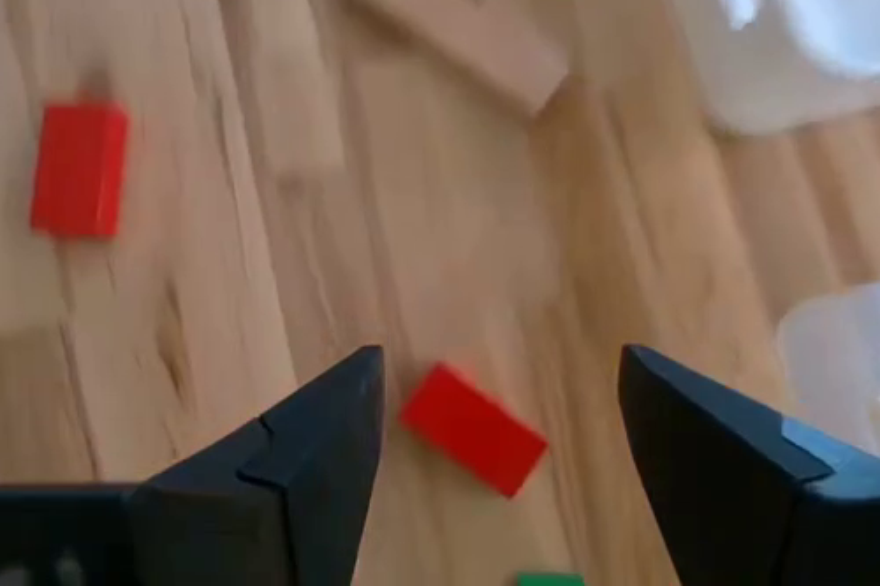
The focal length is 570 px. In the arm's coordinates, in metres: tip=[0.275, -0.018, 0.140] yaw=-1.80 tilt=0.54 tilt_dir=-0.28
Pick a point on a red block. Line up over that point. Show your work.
Red block: at (453, 416)
Spot straight below the gripper: (466, 373)
Error right in the image: about -0.006 m
Error up in the image: about -0.018 m
Image right, in the arm's axes = (cos(yaw), sin(yaw)) = (cos(-1.80), sin(-1.80)) = (-0.227, -0.974)
Image up, in the arm's axes = (-sin(yaw), cos(yaw)) = (0.974, -0.227)
Move = error right * image right + error up * image up = -0.006 * (-0.227, -0.974) + (-0.018) * (0.974, -0.227) = (-0.016, 0.010) m
New position = tip + move = (0.275, -0.018) + (-0.016, 0.010) = (0.259, -0.008) m
Length of the move = sqrt((-0.016)^2 + 0.010^2) = 0.019 m
Lined up already (within 0.02 m)? 0.019 < 0.02, so yes
